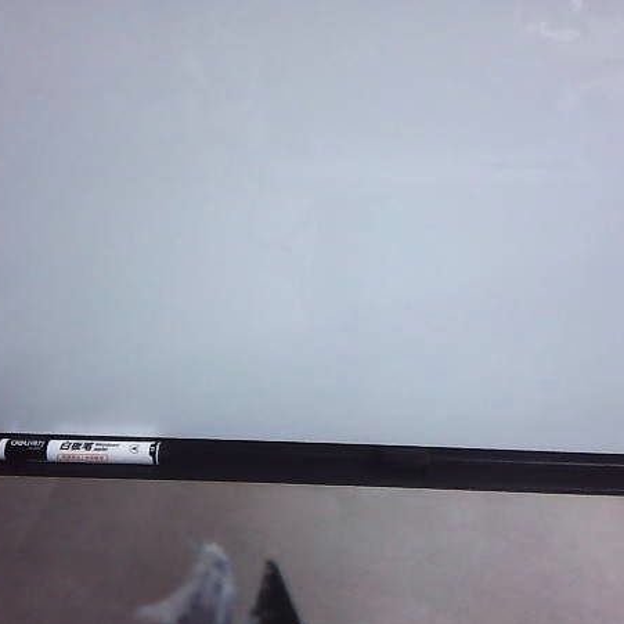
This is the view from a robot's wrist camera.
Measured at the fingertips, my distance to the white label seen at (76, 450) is 0.38 m.
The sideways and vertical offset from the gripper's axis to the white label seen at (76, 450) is 0.15 m to the left and 0.21 m down.
